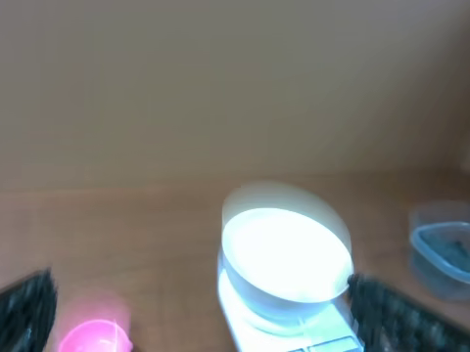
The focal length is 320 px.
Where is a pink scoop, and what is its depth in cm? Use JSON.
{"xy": [97, 336], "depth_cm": 37.2}
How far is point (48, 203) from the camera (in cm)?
55.9
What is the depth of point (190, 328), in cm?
39.8
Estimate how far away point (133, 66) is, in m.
0.556
